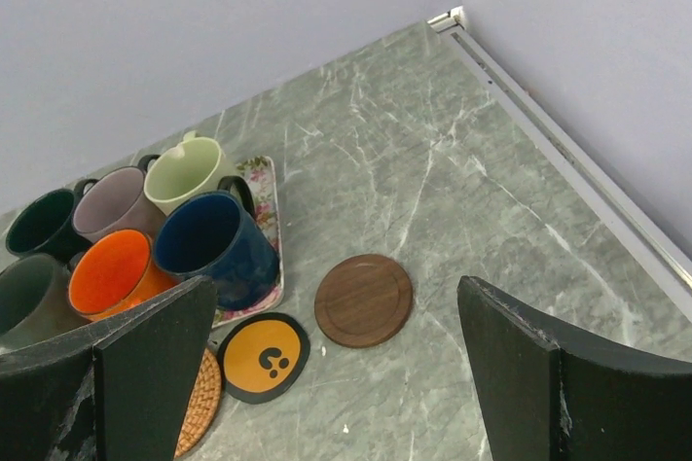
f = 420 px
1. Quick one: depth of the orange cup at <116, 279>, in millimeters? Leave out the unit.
405
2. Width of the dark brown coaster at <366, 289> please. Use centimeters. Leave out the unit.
8.9
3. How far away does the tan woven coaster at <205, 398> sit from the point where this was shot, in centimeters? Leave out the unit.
36.6
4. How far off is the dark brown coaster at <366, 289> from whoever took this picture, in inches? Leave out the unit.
15.0
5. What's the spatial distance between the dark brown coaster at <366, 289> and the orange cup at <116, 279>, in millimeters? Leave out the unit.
242
